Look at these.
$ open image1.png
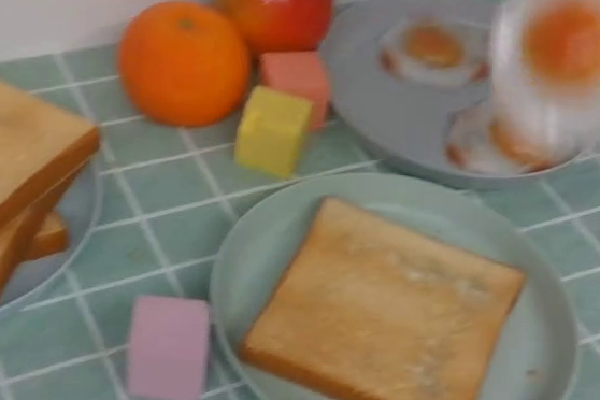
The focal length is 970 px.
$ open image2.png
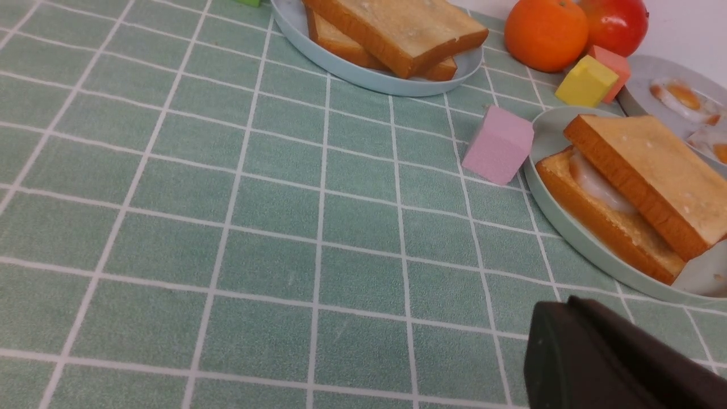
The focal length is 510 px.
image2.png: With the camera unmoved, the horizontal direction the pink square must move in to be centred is left.
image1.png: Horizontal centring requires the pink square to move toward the right.
